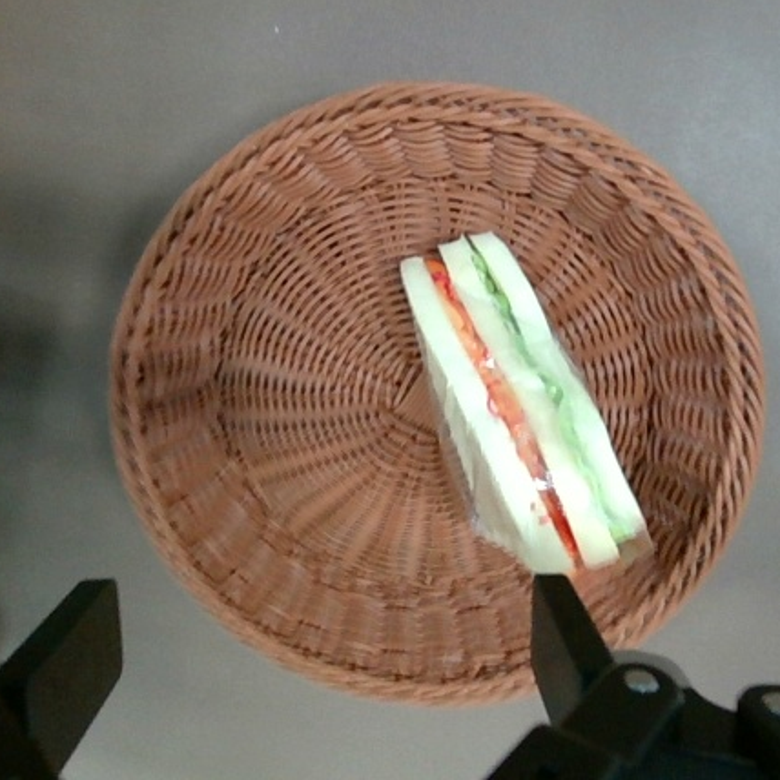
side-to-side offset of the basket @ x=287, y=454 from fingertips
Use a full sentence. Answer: For the fingers to line up with the basket @ x=287, y=454, the hand should shift 2.2 in to the left.
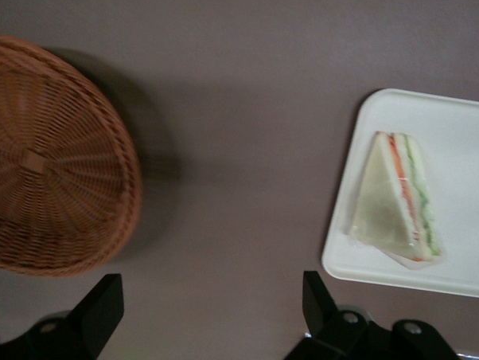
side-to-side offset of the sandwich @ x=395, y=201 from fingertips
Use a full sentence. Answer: For the fingers to line up with the sandwich @ x=395, y=201, the hand should shift 7.4 in to the right.
